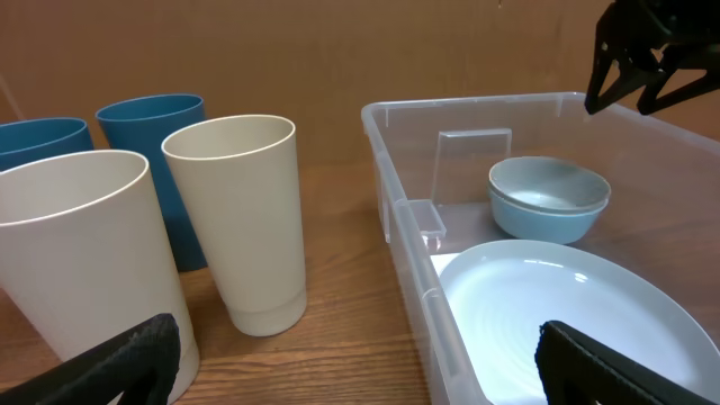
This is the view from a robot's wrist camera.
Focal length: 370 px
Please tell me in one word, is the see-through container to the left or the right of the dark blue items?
Right
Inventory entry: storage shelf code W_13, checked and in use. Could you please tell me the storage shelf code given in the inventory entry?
W_13
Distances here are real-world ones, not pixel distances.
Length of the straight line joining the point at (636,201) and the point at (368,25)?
roughly 0.405 m
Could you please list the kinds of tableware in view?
Cups, bowls and a plate
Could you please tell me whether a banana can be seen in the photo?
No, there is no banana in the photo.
